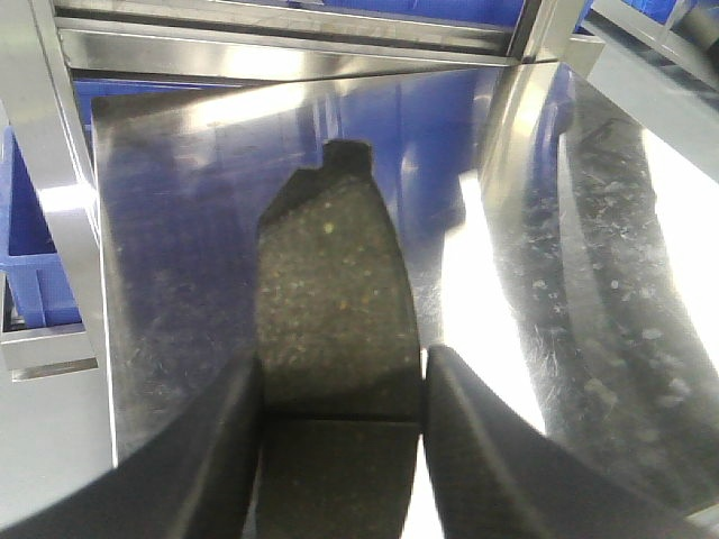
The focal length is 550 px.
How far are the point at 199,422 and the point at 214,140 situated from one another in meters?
0.494

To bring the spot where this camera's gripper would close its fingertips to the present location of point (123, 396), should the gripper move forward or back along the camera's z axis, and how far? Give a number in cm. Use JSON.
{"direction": "forward", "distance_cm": 22.3}

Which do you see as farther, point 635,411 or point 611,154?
point 611,154

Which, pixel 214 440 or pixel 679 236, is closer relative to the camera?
pixel 214 440

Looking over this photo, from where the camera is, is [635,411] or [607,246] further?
[607,246]

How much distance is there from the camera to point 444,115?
2.111 feet

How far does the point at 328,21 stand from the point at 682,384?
0.522 metres

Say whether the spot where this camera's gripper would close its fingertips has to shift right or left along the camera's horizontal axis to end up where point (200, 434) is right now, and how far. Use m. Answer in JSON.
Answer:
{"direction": "left", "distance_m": 0.021}

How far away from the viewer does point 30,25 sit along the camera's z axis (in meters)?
0.500

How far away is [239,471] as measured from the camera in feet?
0.302

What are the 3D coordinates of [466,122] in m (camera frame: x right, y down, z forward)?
(0.142, -0.142, 0.636)

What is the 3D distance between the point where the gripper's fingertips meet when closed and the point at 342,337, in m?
0.016

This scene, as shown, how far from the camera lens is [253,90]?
0.631m

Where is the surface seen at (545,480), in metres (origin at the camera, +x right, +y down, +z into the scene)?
(0.026, 0.030, 0.071)

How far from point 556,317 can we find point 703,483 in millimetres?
139

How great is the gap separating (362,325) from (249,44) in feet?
1.847

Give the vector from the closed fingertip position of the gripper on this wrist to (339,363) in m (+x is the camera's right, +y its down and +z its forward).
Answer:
(-0.001, -0.007, -0.012)

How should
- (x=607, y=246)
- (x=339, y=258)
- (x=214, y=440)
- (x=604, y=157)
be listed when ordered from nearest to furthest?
(x=214, y=440) < (x=339, y=258) < (x=607, y=246) < (x=604, y=157)

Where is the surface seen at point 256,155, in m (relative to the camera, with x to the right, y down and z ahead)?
(-0.084, -0.089, 0.541)

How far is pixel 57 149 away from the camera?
0.590 meters

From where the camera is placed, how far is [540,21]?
72.3 cm

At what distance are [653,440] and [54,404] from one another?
96.9 centimetres

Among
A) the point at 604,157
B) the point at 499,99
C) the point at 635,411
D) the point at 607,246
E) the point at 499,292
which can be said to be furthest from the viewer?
the point at 499,99

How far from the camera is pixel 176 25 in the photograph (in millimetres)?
606

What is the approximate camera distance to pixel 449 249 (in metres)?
0.473

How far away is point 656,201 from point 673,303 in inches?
5.62

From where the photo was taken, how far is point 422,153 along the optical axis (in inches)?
22.85
